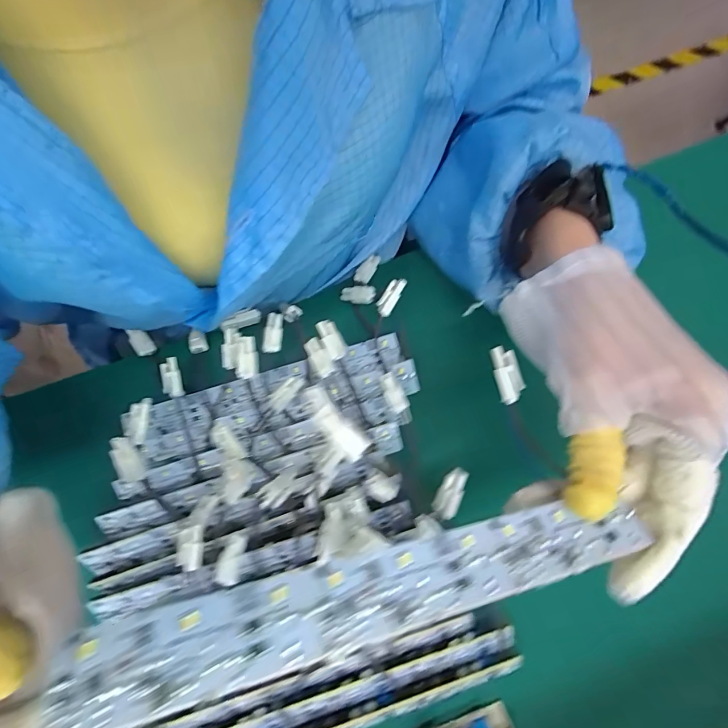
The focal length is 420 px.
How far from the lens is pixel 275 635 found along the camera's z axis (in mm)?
114

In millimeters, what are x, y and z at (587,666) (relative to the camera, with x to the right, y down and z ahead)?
(219, 296, 410)

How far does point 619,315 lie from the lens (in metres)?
0.174

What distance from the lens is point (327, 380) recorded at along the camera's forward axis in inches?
11.12

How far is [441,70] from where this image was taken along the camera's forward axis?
0.230 m

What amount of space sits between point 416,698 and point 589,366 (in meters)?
0.212

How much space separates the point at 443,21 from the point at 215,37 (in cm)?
11.8

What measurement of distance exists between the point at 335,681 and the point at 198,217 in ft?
0.861

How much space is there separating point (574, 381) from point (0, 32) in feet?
0.770

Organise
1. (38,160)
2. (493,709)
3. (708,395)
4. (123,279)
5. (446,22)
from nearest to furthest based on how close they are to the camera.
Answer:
(38,160), (708,395), (123,279), (446,22), (493,709)

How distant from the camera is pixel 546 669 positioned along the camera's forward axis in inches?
16.72

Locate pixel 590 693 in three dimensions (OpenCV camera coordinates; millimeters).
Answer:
(214, 311, 396)

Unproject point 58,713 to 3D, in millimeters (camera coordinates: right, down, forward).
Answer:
(-69, 80, 95)

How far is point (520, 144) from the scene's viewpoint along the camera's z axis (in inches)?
8.79

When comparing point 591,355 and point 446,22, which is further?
point 446,22

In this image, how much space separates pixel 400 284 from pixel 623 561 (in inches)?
7.51

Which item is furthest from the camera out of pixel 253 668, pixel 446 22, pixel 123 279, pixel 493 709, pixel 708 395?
pixel 493 709

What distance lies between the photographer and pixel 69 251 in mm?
169

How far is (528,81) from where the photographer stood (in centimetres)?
26.4

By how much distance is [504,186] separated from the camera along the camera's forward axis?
229mm

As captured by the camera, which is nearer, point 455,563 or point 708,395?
point 455,563

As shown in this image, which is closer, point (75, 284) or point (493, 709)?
point (75, 284)

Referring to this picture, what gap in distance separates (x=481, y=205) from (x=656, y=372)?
129 mm
